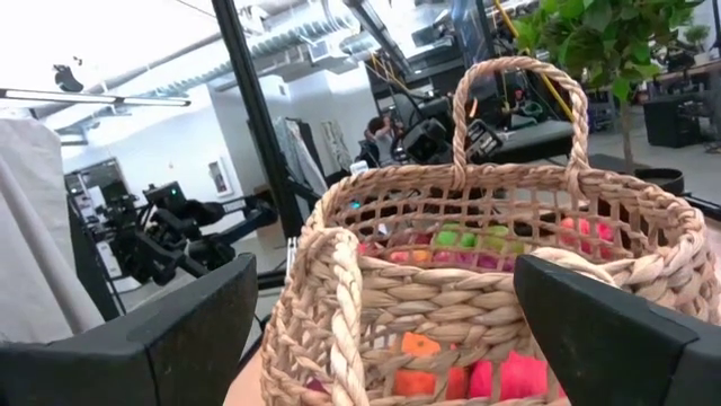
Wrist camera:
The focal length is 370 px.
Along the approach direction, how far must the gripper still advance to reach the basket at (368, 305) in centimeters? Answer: roughly 5cm
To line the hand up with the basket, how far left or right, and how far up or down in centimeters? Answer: left: 1cm, then down: 5cm
